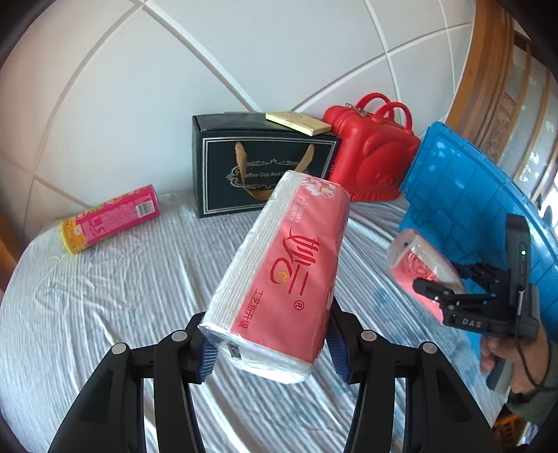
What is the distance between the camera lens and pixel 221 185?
38.1 centimetres

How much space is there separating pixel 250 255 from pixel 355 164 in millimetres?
425

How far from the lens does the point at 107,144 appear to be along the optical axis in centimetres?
31.2

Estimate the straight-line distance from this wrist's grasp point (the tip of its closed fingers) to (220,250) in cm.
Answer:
26.3

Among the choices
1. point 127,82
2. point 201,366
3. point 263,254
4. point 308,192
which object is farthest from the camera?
point 127,82

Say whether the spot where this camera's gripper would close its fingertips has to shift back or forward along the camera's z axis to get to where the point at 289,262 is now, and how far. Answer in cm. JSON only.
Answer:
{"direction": "back", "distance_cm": 3.9}

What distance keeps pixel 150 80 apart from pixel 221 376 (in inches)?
19.85

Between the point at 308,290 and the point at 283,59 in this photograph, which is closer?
the point at 308,290

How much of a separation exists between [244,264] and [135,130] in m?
0.429

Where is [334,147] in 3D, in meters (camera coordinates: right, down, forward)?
(0.124, -0.190, 0.411)

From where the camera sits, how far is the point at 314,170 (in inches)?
17.26

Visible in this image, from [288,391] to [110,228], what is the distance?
1.308 feet

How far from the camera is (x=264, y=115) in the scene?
395 millimetres

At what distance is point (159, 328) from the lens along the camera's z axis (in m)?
0.256

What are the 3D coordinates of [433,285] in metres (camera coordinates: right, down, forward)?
(0.175, 0.052, 0.186)

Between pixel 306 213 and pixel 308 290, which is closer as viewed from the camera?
pixel 308 290

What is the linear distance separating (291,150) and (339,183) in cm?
15.7

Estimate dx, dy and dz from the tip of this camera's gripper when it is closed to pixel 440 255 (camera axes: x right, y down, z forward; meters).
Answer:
(0.192, -0.015, 0.065)

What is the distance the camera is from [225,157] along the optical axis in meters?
0.340

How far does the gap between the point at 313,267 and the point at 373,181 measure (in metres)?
0.468

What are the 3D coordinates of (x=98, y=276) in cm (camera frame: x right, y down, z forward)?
(-30.9, 6.6, 27.8)

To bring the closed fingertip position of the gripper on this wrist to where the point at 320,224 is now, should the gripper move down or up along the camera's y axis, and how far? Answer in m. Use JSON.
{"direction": "up", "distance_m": 0.042}

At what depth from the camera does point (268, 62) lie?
33.6 cm

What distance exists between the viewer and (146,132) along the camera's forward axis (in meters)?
0.345

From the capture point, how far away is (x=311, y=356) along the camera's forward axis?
0.228ft

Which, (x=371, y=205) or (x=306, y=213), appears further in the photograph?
(x=371, y=205)

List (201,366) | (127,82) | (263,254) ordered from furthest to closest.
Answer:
(127,82) → (263,254) → (201,366)
